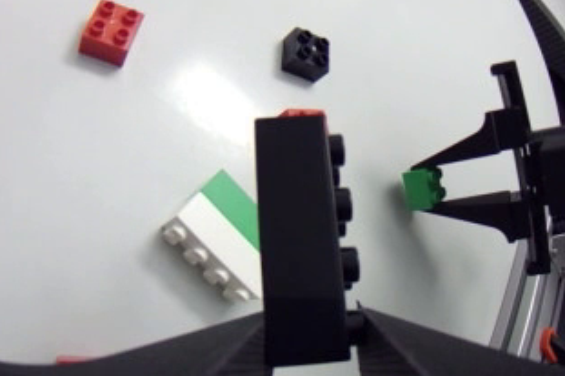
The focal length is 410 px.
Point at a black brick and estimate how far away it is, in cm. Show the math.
Position in the image: (302, 222)
Edge pixels: (300, 111), (314, 363)
Span in pixels = sqrt((314 - 300)^2 + (363 - 111)^2) = 252 px
Physical span: about 7.1 cm
Distance from the camera = focal length * physical span / span in pixels = 410 * 7.1 / 252 = 11.6 cm
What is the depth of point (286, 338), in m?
0.105
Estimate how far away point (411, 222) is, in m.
0.345
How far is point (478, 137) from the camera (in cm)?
27.7
